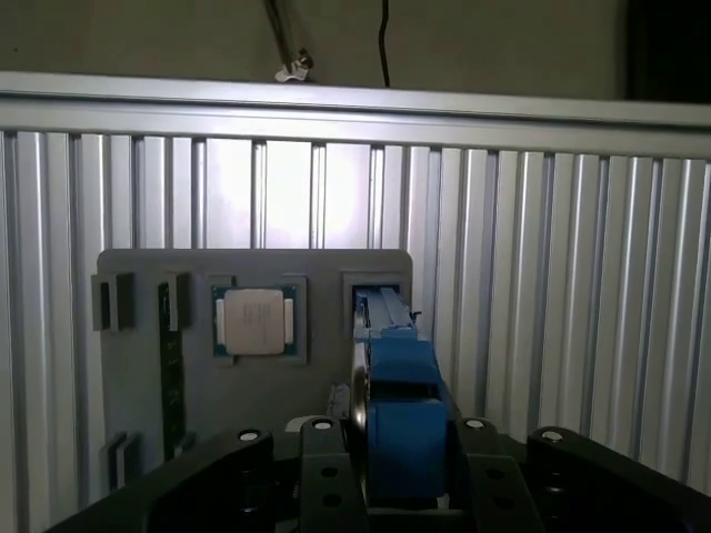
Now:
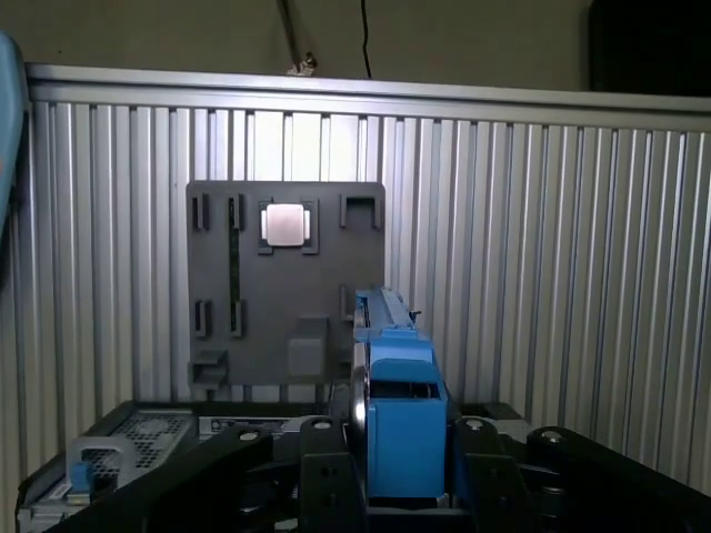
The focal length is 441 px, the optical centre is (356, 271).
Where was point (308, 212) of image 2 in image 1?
[291, 302]
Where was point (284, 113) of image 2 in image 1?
[254, 141]
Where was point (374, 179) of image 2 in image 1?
[395, 244]
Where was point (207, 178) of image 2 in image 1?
[134, 244]
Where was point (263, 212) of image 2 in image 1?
[220, 302]
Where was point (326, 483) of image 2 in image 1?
on the gripper
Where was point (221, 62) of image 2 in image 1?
[200, 62]
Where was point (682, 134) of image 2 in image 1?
out of view
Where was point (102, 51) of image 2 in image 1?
[60, 48]
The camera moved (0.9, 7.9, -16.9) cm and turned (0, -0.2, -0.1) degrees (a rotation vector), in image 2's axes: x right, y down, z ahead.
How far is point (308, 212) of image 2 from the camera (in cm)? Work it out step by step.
Match in image 1: (291, 302)
Lens distortion: small
Without the rotation = (291, 302) rotated by (0, 0.2, 0.1) degrees = (293, 302)
Shift in y = 302 - 212 = 90 px
Pixels from centre = 302 - 271 = 31 px
Depth = (focal length × move down - pixels from centre × move ahead) / shift = (441 × 7.9 - 31 × (-16.9)) / 90 = (3483.9 - (-523.9)) / 90 = 4007.8 / 90 = 44.5 cm
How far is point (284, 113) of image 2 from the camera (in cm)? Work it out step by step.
Match in image 1: (254, 141)
Lens distortion: small
Without the rotation = (254, 141) rotated by (0, 0.2, 0.1) degrees = (256, 141)
Shift in x = 256 - 284 = -28 px
Pixels from centre = 256 - 356 = -100 px
Depth = (focal length × move right - pixels from centre × move ahead) / shift = (441 × 0.9 - (-100) × (-16.9)) / (-28) = (396.9 - 1690) / (-28) = -1293.1 / (-28) = 46.2 cm
